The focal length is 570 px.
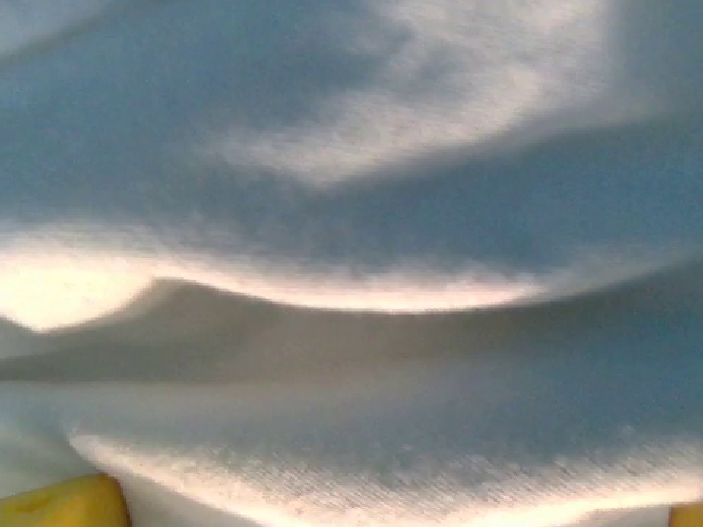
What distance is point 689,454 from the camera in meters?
0.07

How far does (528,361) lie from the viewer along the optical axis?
8.1 centimetres

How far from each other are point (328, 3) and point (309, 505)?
0.224 feet

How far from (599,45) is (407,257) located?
0.127 ft

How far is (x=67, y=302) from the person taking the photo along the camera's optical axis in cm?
9.2

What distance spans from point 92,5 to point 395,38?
0.147ft

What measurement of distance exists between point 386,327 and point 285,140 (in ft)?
0.10

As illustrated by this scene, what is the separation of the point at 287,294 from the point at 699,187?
5.9 centimetres

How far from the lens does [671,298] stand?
3.12 inches

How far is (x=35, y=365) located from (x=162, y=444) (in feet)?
0.09

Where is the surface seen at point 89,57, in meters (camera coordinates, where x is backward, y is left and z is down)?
(-0.084, 0.037, -0.029)

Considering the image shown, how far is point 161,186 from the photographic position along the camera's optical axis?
7.8cm

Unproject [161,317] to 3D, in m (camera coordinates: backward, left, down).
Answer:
(-0.094, 0.030, 0.009)

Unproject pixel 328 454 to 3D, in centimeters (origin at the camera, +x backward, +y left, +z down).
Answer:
(-8.1, 0.3, 2.7)

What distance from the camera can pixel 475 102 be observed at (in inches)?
2.99

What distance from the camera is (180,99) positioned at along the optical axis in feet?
0.26

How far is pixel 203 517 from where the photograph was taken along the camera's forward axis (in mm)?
94

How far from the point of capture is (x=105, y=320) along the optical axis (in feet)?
0.31
